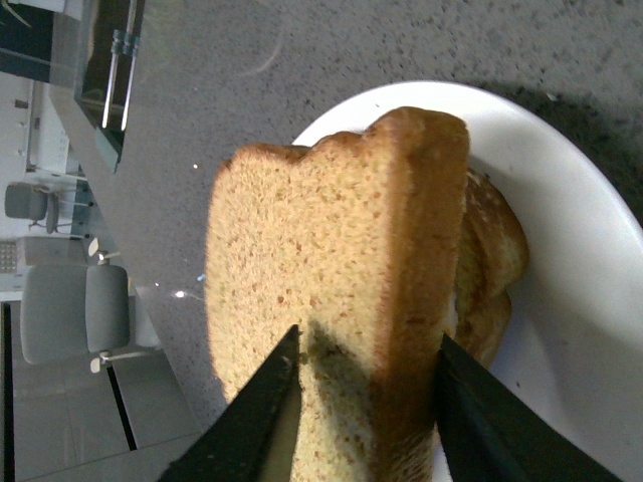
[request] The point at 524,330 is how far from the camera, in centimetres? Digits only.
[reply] 12
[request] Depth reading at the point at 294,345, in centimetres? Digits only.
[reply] 9
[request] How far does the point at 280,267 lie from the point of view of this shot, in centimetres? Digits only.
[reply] 11
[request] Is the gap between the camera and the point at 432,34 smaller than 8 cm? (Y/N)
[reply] N
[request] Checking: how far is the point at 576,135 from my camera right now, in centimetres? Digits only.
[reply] 12
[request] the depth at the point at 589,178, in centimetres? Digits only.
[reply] 10
